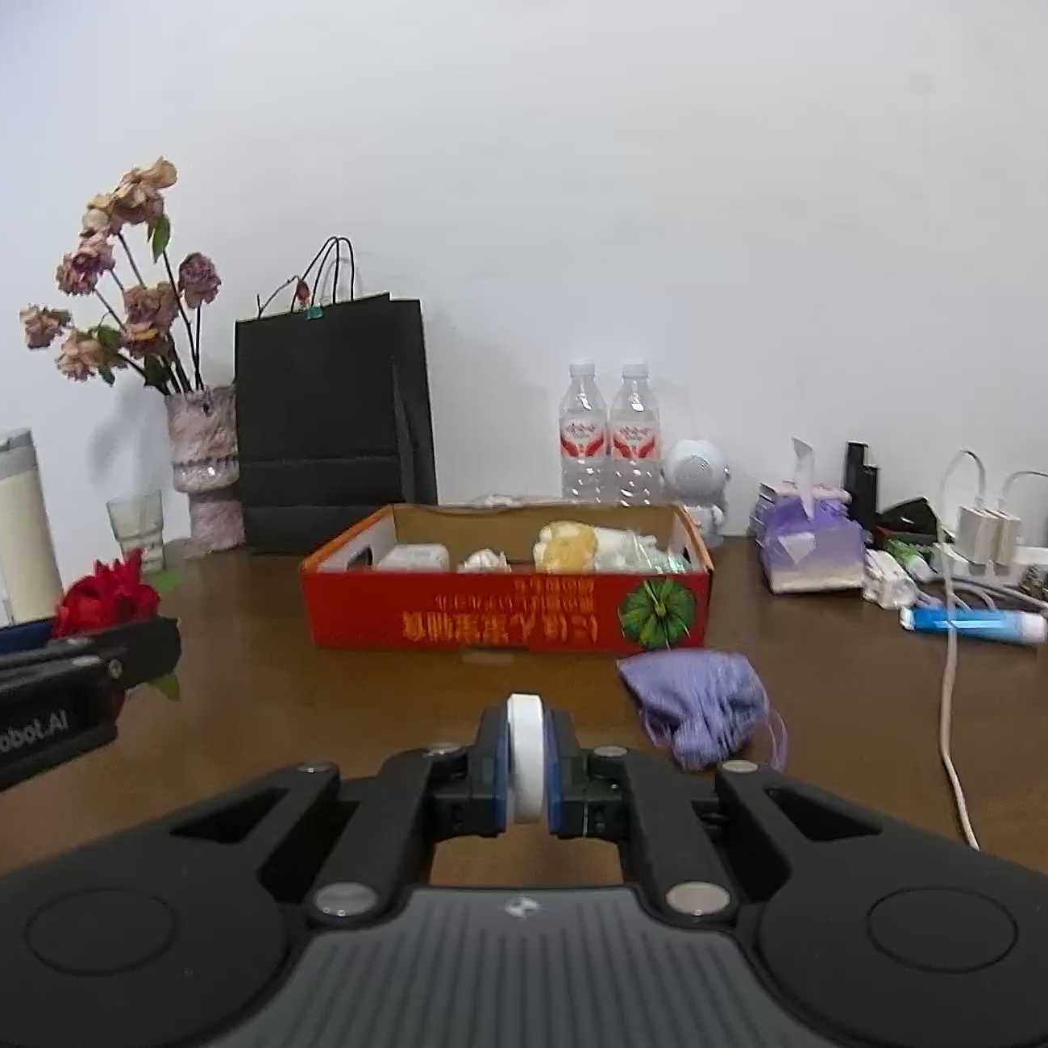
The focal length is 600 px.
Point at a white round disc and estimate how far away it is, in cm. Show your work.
Pixel: (526, 753)
Edge pixels: (526, 694), (531, 822)
Apparent size = sqrt((531 - 526)^2 + (822 - 694)^2) = 128 px
Physical size: about 2.7 cm
Distance = focal length * physical size / apparent size = 600 * 2.7 / 128 = 12.7 cm
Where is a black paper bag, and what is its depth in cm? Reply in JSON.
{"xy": [330, 420], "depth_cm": 70.5}
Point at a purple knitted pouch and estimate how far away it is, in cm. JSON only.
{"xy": [702, 705], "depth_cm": 31.8}
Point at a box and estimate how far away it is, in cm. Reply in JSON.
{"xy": [506, 624], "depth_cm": 45.8}
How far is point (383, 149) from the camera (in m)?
0.673
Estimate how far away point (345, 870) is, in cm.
6.1
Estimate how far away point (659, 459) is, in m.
0.722
